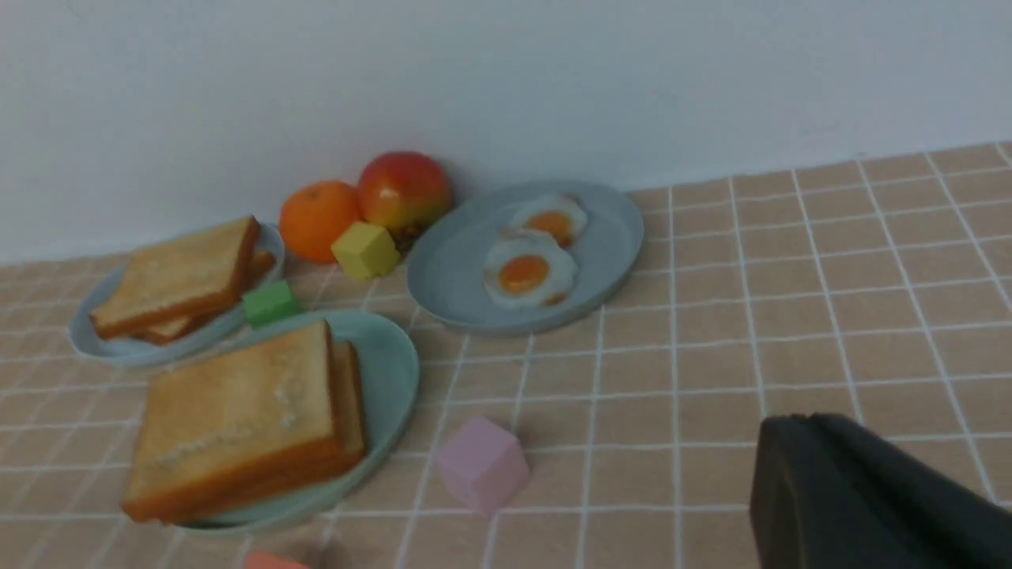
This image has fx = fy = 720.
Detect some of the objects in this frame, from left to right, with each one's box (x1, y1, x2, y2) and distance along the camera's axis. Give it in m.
light blue plate: [69, 224, 285, 367]; 0.573 m
toast slice: [89, 216, 259, 340]; 0.577 m
toast slice: [121, 321, 367, 523]; 0.409 m
toast slice: [135, 250, 275, 345]; 0.612 m
green plate: [179, 311, 419, 536]; 0.491 m
green block: [243, 281, 304, 329]; 0.536 m
orange fruit: [278, 180, 361, 264]; 0.592 m
yellow block: [331, 222, 400, 280]; 0.571 m
red apple: [357, 152, 452, 251]; 0.579 m
gray plate: [407, 180, 644, 336]; 0.573 m
purple block: [436, 416, 530, 516]; 0.372 m
fried egg: [483, 228, 578, 310]; 0.533 m
fried egg: [507, 194, 587, 248]; 0.581 m

